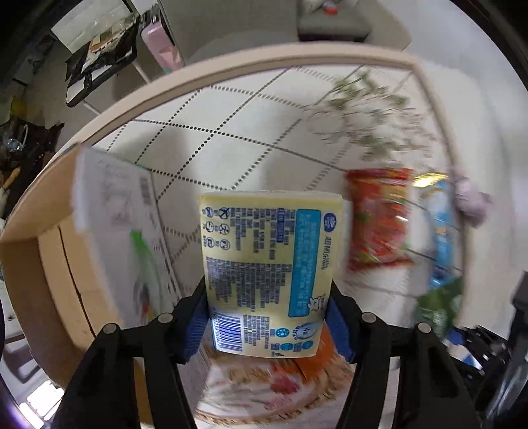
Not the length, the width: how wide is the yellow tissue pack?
About 60 mm.
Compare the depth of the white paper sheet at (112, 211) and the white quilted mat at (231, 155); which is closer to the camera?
The white paper sheet.
